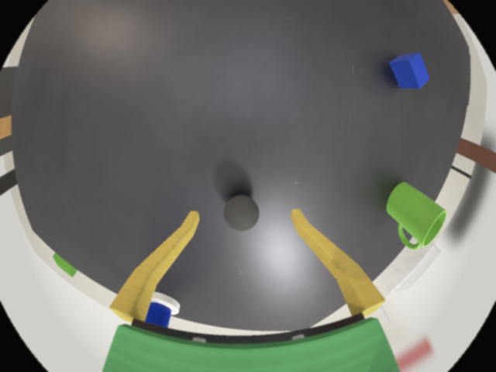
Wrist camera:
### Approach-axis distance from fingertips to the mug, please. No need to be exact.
Roughly 6 mm

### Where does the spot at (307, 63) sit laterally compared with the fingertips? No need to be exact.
Right: 67 mm

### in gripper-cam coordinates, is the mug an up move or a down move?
Down

